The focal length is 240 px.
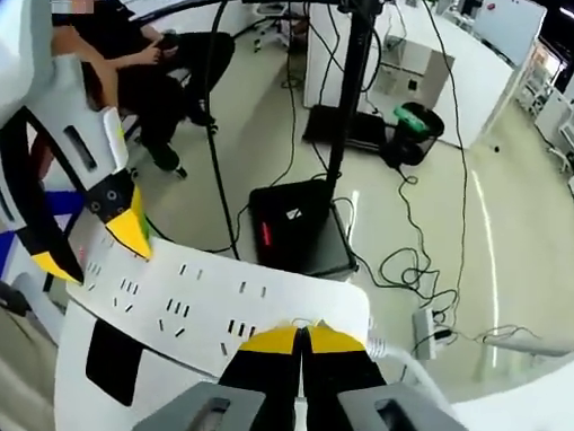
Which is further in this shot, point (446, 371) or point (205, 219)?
point (205, 219)

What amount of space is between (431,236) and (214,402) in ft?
3.814

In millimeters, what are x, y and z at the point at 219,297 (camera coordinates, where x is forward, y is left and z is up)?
(130, 40, -48)

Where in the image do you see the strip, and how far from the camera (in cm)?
[212,306], 12.6 cm

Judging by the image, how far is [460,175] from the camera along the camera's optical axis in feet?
3.882

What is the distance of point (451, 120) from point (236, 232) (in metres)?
1.446

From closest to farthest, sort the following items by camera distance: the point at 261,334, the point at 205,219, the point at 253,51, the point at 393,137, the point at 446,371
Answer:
the point at 261,334 → the point at 446,371 → the point at 205,219 → the point at 393,137 → the point at 253,51

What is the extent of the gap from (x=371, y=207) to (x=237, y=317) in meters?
1.041

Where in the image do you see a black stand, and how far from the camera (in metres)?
(302, 227), 0.942 metres

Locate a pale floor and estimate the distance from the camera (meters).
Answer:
[505,238], 0.948 meters

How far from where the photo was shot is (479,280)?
2.752ft

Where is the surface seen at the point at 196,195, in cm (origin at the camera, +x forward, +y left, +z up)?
(113.1, 45.3, 9.9)

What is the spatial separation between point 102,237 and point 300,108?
5.055ft

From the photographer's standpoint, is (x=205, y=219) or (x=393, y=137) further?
(x=393, y=137)

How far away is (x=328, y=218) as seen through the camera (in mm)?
962

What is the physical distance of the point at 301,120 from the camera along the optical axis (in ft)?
4.623

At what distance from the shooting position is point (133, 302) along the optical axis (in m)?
0.123

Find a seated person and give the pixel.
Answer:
(133, 46)

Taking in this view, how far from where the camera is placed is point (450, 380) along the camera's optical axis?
0.621 metres

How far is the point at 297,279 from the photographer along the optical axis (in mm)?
138

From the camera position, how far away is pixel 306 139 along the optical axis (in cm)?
131.2
